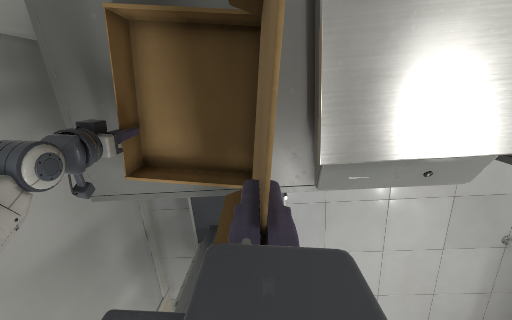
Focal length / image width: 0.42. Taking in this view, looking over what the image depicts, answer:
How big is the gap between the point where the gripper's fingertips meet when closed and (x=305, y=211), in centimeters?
142.4

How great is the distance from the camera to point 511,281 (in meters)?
1.622

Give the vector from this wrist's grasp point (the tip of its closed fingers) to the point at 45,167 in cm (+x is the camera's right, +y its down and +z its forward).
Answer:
(-27.1, -1.3, 12.1)

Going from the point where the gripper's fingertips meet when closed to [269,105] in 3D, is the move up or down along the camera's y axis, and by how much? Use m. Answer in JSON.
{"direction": "up", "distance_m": 0.044}

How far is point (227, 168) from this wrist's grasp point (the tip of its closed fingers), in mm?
420

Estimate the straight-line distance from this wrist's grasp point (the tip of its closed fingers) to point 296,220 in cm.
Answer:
145.1

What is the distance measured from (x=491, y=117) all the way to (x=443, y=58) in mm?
151

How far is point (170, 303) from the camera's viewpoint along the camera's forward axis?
1.798 meters

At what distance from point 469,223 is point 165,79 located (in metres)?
1.978

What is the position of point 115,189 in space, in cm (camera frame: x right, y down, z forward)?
(-38.3, 8.0, 61.9)

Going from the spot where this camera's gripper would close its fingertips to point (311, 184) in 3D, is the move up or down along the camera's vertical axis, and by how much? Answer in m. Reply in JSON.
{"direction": "down", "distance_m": 0.042}

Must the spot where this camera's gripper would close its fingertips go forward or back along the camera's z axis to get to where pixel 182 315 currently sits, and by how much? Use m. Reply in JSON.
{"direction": "back", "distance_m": 0.112}

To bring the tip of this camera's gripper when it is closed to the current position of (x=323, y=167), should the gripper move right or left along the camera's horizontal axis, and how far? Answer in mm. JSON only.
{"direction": "right", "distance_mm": 142}

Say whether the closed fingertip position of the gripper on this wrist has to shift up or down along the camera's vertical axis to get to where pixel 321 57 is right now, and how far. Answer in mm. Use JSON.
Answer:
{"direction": "up", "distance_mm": 204}

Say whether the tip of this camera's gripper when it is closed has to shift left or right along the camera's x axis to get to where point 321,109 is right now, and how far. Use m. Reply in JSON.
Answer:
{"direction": "right", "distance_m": 0.121}

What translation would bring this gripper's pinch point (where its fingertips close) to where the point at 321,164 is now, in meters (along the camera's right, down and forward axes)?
(0.131, -0.013, 0.297)

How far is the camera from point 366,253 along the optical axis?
1598mm

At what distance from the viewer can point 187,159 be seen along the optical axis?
579mm

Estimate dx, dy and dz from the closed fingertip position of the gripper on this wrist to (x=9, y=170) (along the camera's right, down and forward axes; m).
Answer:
(-0.289, -0.010, 0.096)

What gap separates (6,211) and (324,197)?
1.434m
